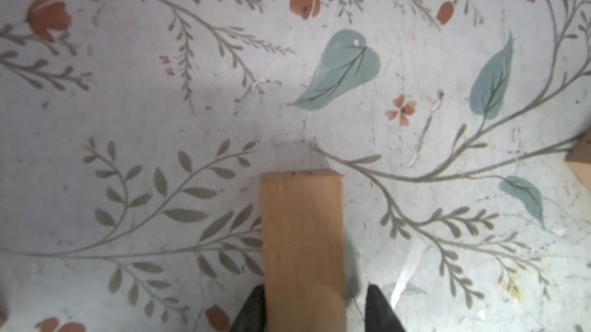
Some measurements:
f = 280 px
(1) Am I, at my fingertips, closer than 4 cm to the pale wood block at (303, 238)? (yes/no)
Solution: yes
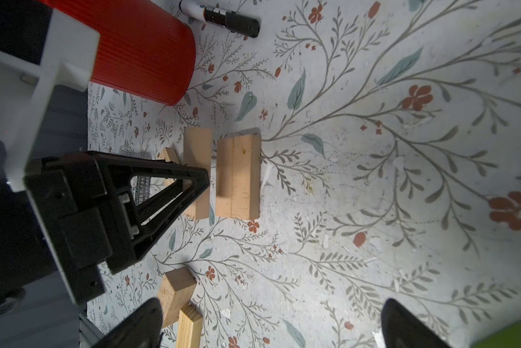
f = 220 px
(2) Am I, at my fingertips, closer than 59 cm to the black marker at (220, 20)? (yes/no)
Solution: yes
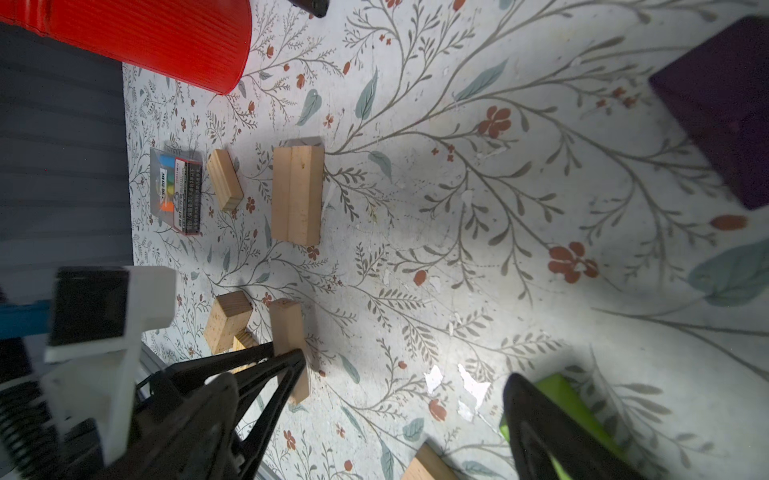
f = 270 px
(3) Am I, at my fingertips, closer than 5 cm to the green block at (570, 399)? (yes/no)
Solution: no
